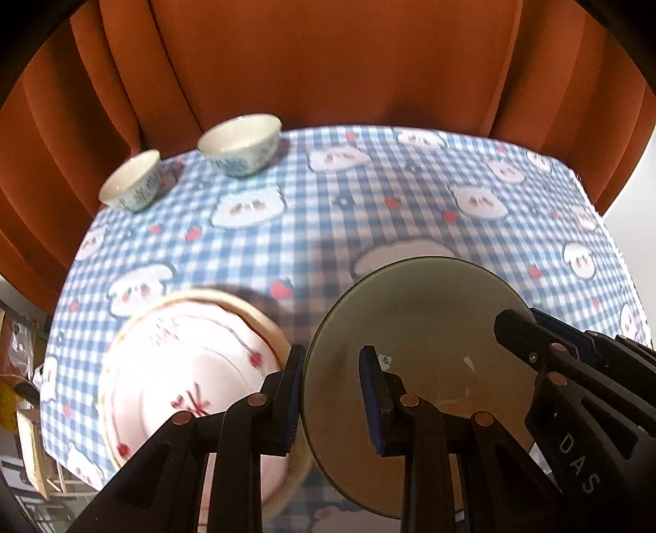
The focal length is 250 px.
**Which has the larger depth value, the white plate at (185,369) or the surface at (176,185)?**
surface at (176,185)

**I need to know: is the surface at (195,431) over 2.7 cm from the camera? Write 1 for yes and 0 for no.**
1

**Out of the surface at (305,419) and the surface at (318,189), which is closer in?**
surface at (305,419)

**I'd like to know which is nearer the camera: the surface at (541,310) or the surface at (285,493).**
surface at (285,493)

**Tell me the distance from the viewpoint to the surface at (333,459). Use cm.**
9

